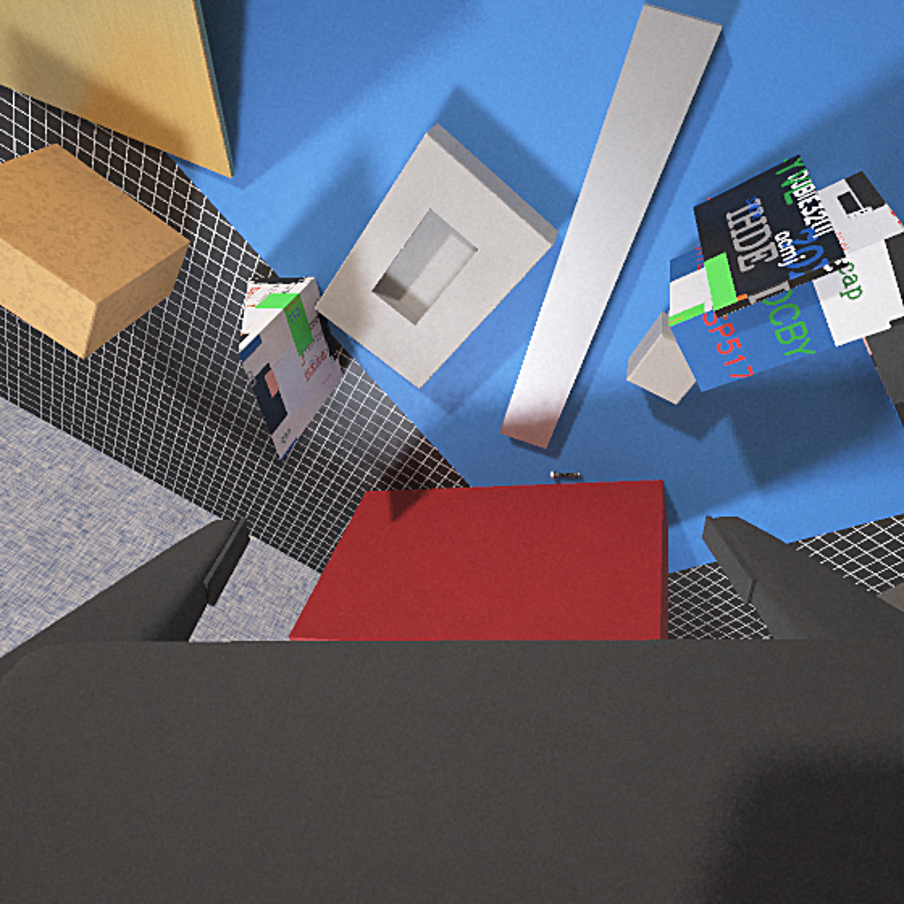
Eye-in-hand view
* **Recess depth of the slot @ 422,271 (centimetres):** 1.0
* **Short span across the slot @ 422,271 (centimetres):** 3.0
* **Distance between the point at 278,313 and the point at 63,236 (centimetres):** 11.7
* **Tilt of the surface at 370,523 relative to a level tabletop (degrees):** 90
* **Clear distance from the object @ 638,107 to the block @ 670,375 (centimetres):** 2.4
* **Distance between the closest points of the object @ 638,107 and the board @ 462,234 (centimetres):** 0.4
